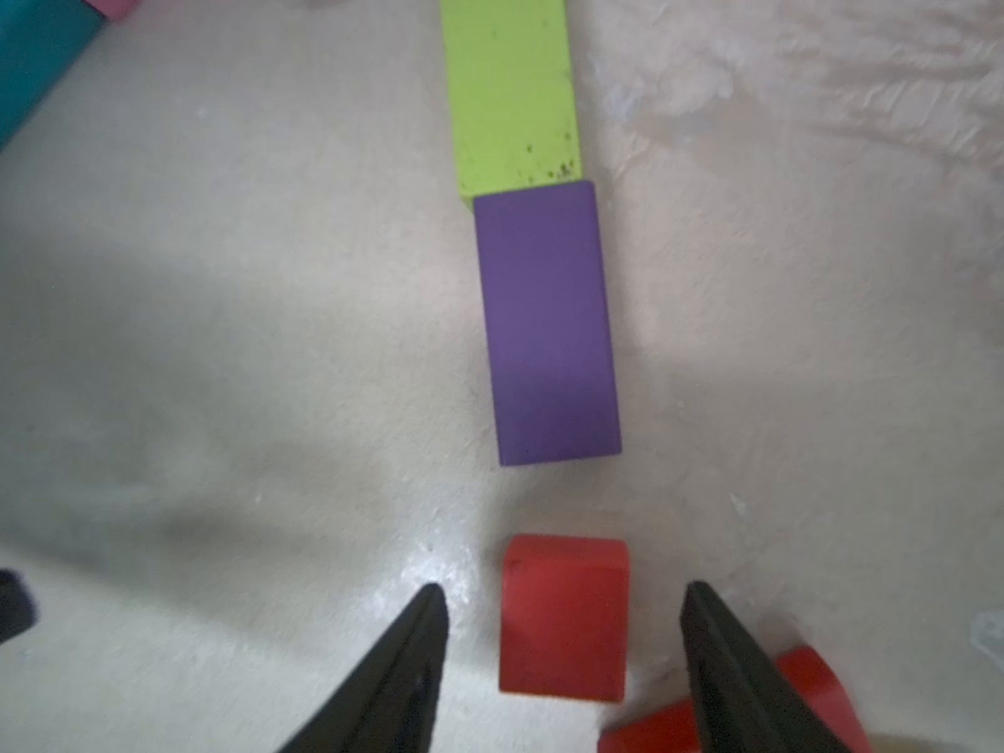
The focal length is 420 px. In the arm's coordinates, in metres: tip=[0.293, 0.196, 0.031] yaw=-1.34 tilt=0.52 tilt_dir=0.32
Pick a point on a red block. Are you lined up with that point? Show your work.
Red block: pixel (563, 619)
Going straight down, the gripper lands at: (568, 607)
Gap right in the image ≈ -0.002 m
Gap up in the image ≈ -0.003 m
Image right, in the arm's axes = (cos(yaw), sin(yaw)) = (cos(-1.34), sin(-1.34)) = (0.229, -0.973)
Image up, in the arm's axes = (-sin(yaw), cos(yaw)) = (0.973, 0.229)
Move = gap right × image right + gap up × image up = -0.002 × (0.229, -0.973) + (-0.003) × (0.973, 0.229) = (-0.003, 0.001) m
Target = tip + move = (0.293, 0.196) + (-0.003, 0.001) = (0.290, 0.197) m
Distance to move = √((-0.003)² + 0.001²) = 0.003 m
Lined up (within 0.02 m)? 0.003 < 0.02, so yes
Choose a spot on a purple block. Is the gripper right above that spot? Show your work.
Purple block: pixel (546, 320)
Going straight down, the gripper lands at: (568, 607)
Gap right in the image ≈ -0.006 m
Gap up in the image ≈ 0.062 m
Image right, in the arm's axes = (cos(yaw), sin(yaw)) = (cos(-1.34), sin(-1.34)) = (0.229, -0.973)
Image up, in the arm's axes = (-sin(yaw), cos(yaw)) = (0.973, 0.229)
Move = gap right × image right + gap up × image up = -0.006 × (0.229, -0.973) + 0.062 × (0.973, 0.229) = (0.059, 0.020) m
Target = tip + move = (0.293, 0.196) + (0.059, 0.020) = (0.352, 0.216) m
Distance to move = √(0.059² + 0.020²) = 0.062 m
Lined up (within 0.02 m)? 0.062 ≥ 0.02, so no
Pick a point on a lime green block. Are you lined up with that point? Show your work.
Lime green block: pixel (510, 97)
Going straight down, the gripper lands at: (568, 607)
Gap right in the image ≈ -0.014 m
Gap up in the image ≈ 0.111 m
Image right, in the arm's axes = (cos(yaw), sin(yaw)) = (cos(-1.34), sin(-1.34)) = (0.229, -0.973)
Image up, in the arm's axes = (-sin(yaw), cos(yaw)) = (0.973, 0.229)
Move = gap right × image right + gap up × image up = -0.014 × (0.229, -0.973) + 0.111 × (0.973, 0.229) = (0.105, 0.039) m
Target = tip + move = (0.293, 0.196) + (0.105, 0.039) = (0.398, 0.235) m
Distance to move = √(0.105² + 0.039²) = 0.112 m
Lined up (within 0.02 m)? 0.112 ≥ 0.02, so no
